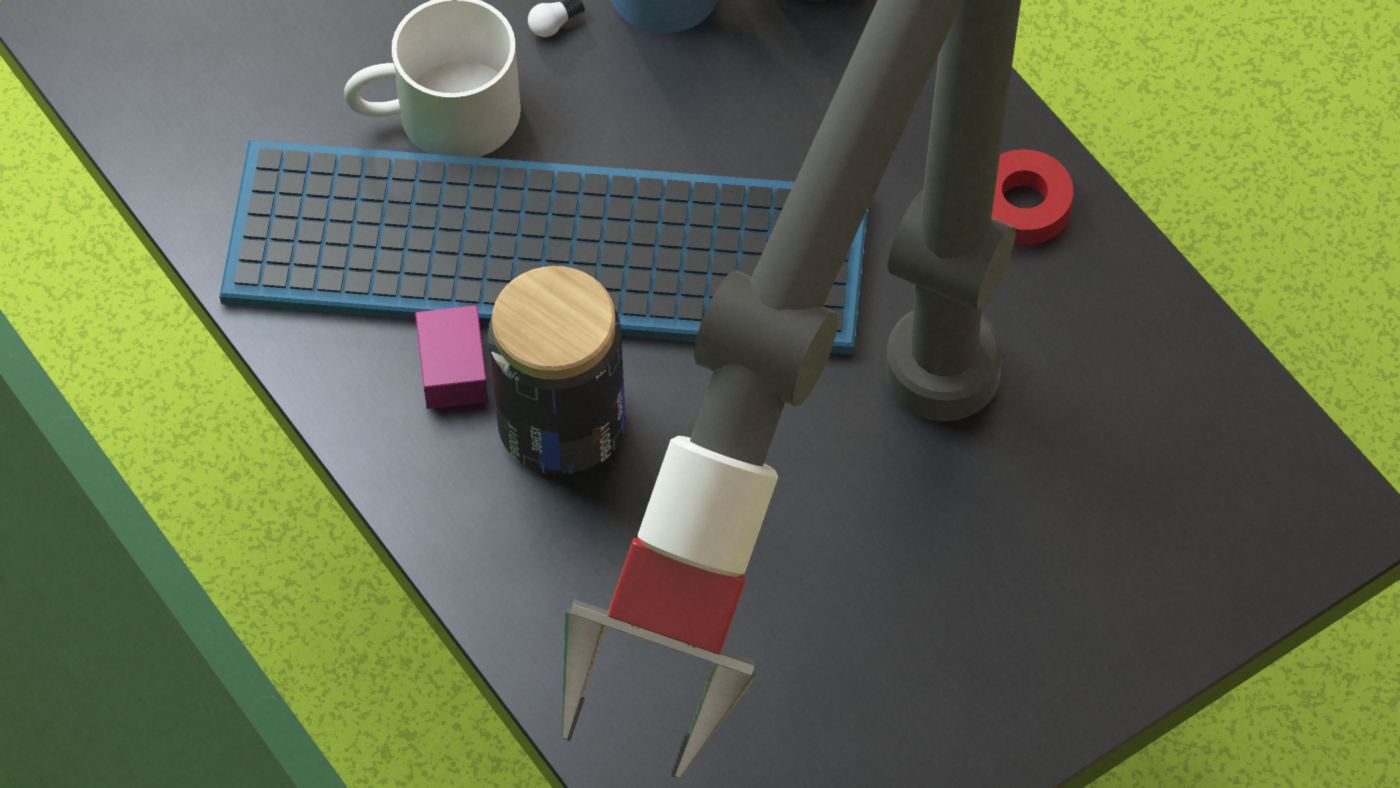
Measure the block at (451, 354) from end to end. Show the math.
Physical span ≈ 6.6 cm
Endpoints: (446, 309), (457, 405)
Span in the image = sqrt((457 - 446)^2 + (405 - 309)^2) = 97 px
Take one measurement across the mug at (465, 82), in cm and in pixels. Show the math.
Physical span ≈ 10.1 cm
Endpoints: (393, 41), (519, 114)
Span in the image = sqrt((519 - 393)^2 + (114 - 41)^2) = 146 px
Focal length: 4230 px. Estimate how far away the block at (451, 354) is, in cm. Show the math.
Depth = focal length * physical span / span in the image = 4230 * 6.6 / 97 = 287.8 cm
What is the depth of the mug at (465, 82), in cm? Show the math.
Depth = focal length * physical span / span in the image = 4230 * 10.1 / 146 = 292.6 cm
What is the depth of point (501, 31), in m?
2.932
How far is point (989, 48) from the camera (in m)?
2.526
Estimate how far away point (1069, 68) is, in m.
3.738
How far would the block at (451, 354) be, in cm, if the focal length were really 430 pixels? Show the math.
Depth = focal length * physical span / span in the image = 430 * 6.6 / 97 = 29.3 cm
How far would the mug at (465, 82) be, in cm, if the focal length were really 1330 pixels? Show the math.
Depth = focal length * physical span / span in the image = 1330 * 10.1 / 146 = 92.0 cm
